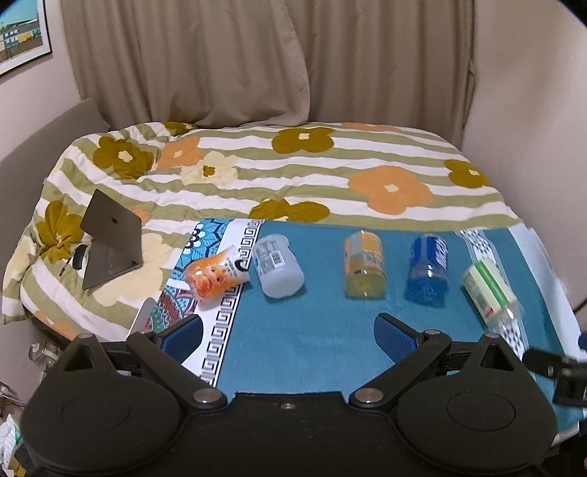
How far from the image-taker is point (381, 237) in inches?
18.11

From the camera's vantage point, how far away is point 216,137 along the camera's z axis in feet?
3.791

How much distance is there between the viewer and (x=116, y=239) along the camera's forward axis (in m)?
0.673

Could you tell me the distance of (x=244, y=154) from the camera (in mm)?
1066

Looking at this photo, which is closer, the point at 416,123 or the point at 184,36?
the point at 184,36

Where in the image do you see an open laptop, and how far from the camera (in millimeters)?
(110, 242), 634 millimeters

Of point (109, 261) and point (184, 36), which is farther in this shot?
point (184, 36)

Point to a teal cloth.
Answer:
(311, 349)

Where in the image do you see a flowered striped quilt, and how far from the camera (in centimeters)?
[293,176], 93.3 centimeters

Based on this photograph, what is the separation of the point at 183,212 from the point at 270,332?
643 mm

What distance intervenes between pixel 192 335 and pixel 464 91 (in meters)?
1.571

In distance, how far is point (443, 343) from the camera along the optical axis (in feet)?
0.279

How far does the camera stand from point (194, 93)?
1.271m

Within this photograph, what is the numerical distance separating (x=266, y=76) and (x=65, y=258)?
117.7 cm

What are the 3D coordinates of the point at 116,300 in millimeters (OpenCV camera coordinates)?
(-464, 125, 632)

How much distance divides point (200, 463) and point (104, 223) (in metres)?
0.811

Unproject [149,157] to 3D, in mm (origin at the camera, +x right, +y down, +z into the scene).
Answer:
(-666, -468, 1142)

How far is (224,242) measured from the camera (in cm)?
47.4

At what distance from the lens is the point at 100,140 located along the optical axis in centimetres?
95.4

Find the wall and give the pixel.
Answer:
(531, 110)

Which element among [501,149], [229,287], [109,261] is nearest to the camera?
[229,287]
